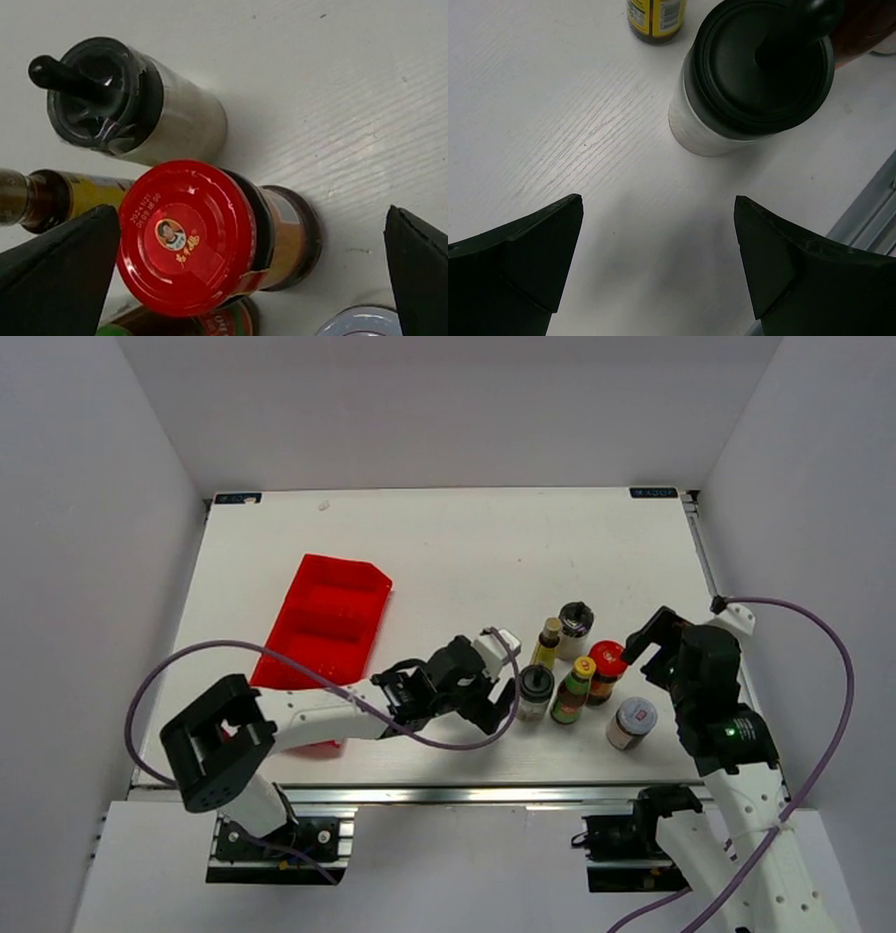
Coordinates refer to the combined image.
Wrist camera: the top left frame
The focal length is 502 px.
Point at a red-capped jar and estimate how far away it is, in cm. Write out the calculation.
Position in the image: (189, 233)
Opposite edges: (219, 169), (219, 305)
Apparent size = 305 - 169 = 136 px
True size ≈ 5.5 cm
Distance = focal length × true size / apparent size = 502 × 5.5 / 136 = 20.3 cm
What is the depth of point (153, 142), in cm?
28.2
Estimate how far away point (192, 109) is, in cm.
30.9
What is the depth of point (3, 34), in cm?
44.5
